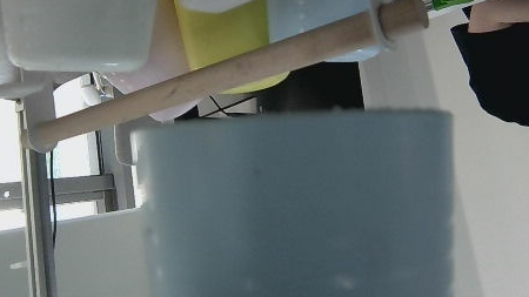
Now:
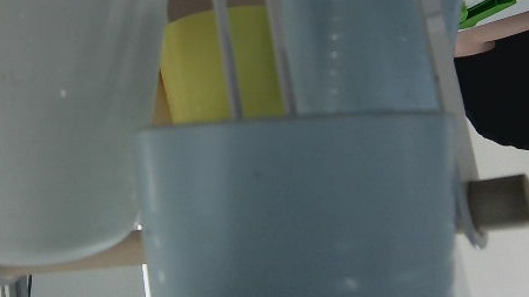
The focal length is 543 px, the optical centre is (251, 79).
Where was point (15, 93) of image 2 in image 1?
out of view
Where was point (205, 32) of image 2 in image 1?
out of view
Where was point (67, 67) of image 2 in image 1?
out of view
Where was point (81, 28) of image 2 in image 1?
out of view
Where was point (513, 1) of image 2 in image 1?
out of view
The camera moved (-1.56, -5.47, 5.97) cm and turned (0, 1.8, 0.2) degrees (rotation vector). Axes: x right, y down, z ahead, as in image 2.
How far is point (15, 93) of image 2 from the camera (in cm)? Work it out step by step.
Same point in image 1: out of view, so can't triangulate
Depth by eye ≈ 13.9 cm
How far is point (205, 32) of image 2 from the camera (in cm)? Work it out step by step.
Same point in image 1: out of view, so can't triangulate
Depth by eye ≈ 23.4 cm
